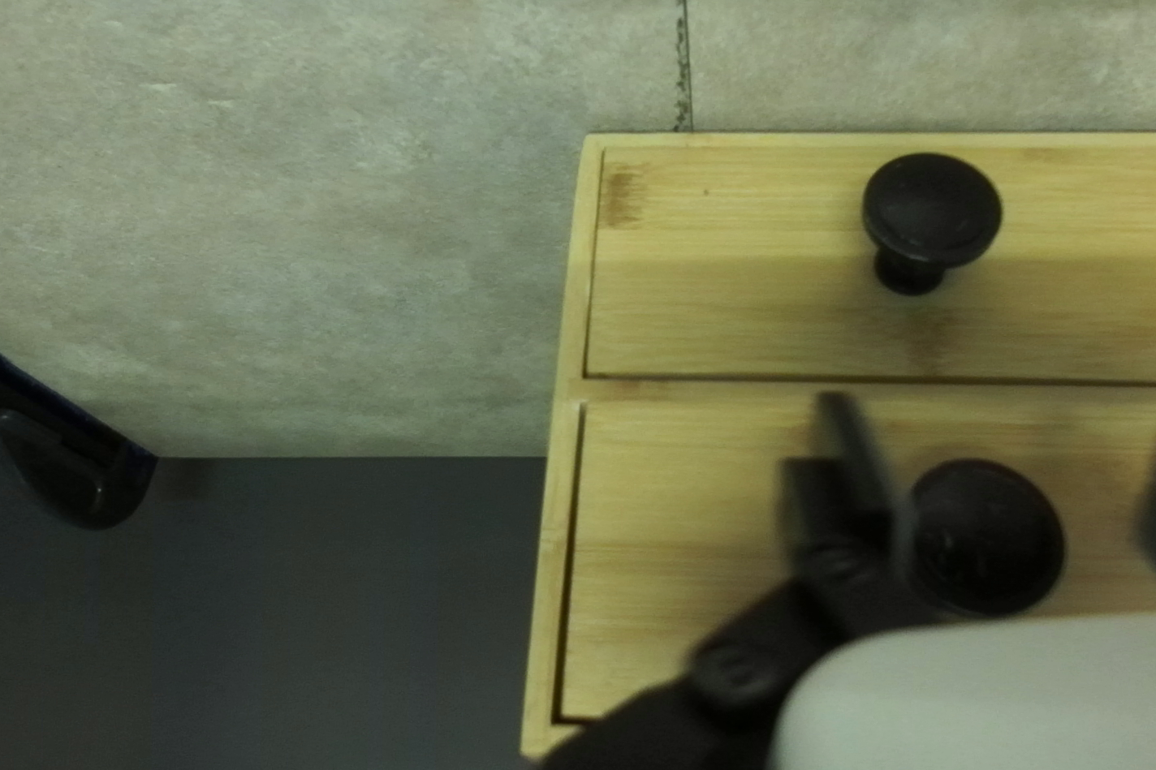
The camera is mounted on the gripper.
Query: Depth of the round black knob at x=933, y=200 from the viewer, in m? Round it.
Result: 0.18
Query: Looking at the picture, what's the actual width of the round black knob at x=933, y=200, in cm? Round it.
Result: 3
